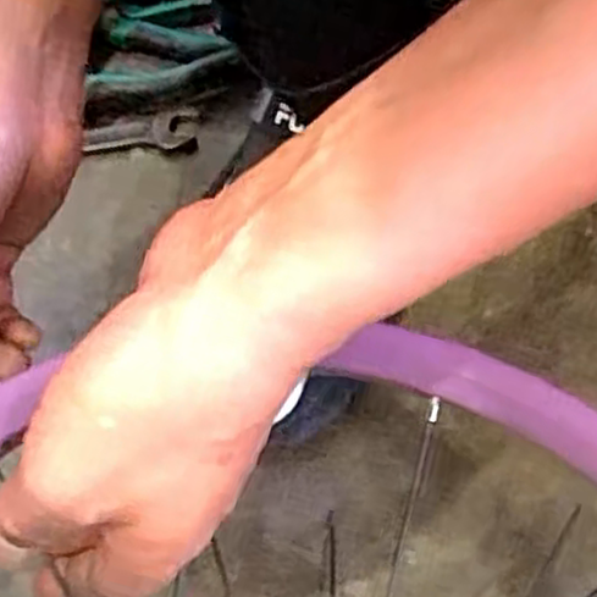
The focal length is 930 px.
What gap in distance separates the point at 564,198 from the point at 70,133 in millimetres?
224

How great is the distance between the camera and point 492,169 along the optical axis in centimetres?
22.5

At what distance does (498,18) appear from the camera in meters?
0.230

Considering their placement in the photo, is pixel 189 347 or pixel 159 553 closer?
pixel 189 347

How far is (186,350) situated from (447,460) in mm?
250

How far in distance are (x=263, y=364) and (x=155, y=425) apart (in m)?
0.031

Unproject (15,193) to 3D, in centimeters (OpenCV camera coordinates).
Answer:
(-10.9, -4.0, 37.1)

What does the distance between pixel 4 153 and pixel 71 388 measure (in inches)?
5.99

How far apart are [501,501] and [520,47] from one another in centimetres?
26.3

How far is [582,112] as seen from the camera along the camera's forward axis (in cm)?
22.1

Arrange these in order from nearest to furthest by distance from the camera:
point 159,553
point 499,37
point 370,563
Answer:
point 499,37 < point 159,553 < point 370,563

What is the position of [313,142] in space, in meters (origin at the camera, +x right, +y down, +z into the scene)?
(0.004, -0.040, 0.243)

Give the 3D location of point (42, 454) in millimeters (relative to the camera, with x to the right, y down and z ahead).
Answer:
(-65, 40, 239)

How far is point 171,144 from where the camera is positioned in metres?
0.563

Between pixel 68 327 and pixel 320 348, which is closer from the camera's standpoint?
pixel 320 348

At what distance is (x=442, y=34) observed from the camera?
9.50 inches

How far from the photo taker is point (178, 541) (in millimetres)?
254

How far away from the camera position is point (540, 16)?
22.4cm

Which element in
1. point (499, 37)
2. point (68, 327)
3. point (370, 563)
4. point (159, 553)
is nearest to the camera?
point (499, 37)

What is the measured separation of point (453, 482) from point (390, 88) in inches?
9.93

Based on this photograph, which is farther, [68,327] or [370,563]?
[68,327]

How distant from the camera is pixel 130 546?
260 millimetres

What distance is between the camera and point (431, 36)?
24.6 centimetres
